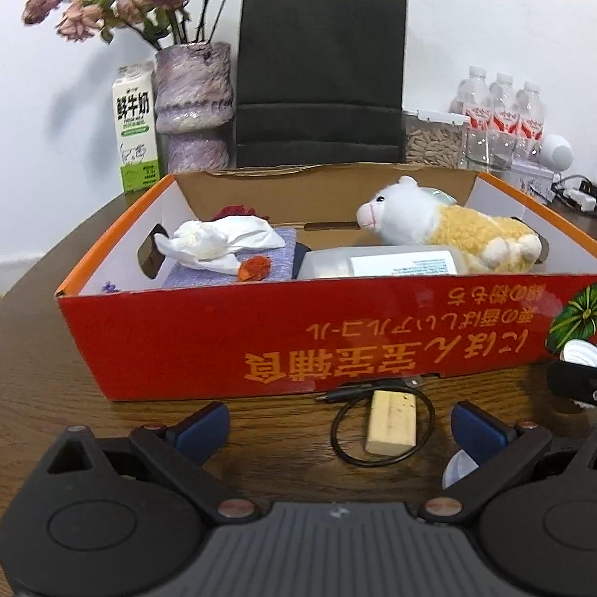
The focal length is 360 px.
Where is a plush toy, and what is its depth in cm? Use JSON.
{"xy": [405, 213], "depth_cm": 23.4}
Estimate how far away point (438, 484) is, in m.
0.143
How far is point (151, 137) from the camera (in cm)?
48.3
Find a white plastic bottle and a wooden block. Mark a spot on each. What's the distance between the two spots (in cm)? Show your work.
White plastic bottle: at (476, 97), depth: about 52.4 cm
Wooden block: at (392, 425), depth: about 15.6 cm
Difference across the image: about 50.5 cm
Depth difference = 52.4 - 15.6 = 36.8 cm
Straight-line distance = sqrt(difference across the image^2 + depth difference^2) = sqrt(50.5^2 + 36.8^2) = 62.5 cm
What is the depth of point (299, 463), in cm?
15.1
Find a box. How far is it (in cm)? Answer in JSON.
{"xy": [147, 341], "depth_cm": 14.4}
